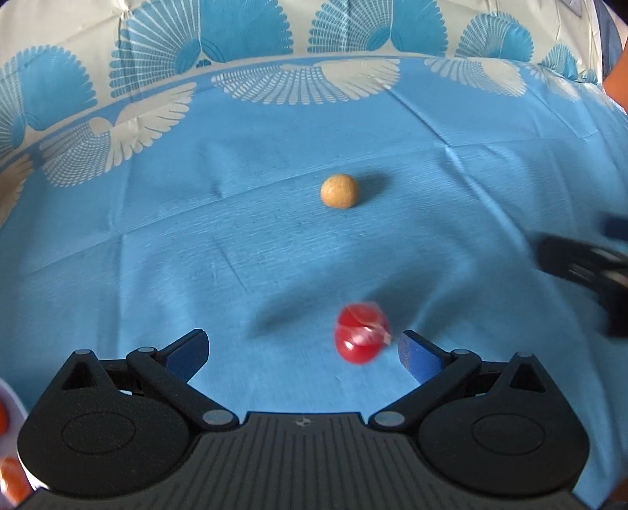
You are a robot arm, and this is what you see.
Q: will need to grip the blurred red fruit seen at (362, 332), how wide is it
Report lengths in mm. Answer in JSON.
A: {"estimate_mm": 28}
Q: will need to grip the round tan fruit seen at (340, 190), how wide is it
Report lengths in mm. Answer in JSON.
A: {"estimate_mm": 28}
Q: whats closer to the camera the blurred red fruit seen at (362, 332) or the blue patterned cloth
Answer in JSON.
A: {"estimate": "blurred red fruit"}
